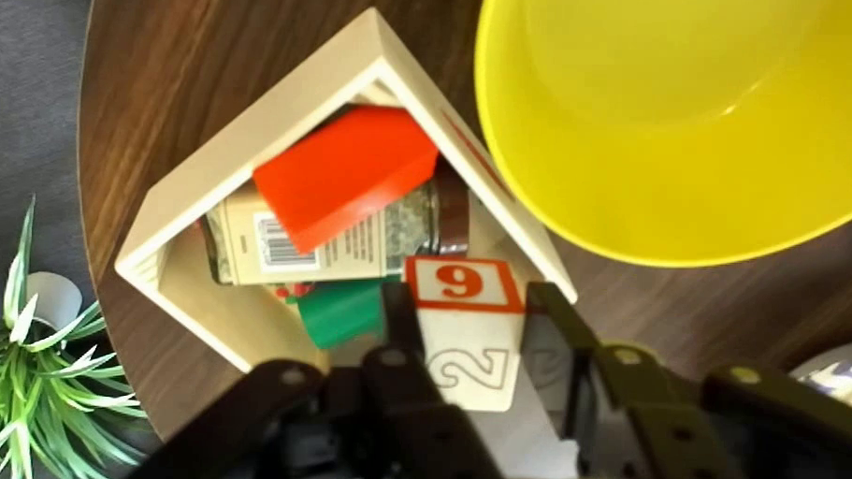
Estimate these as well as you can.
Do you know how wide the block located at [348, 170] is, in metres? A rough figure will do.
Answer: around 0.04 metres
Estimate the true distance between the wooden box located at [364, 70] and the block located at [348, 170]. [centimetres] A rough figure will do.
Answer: around 3 centimetres
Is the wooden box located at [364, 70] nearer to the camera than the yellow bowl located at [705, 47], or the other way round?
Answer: the wooden box
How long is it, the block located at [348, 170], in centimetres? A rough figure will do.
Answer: around 6 centimetres
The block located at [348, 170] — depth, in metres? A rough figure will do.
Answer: around 0.24 metres
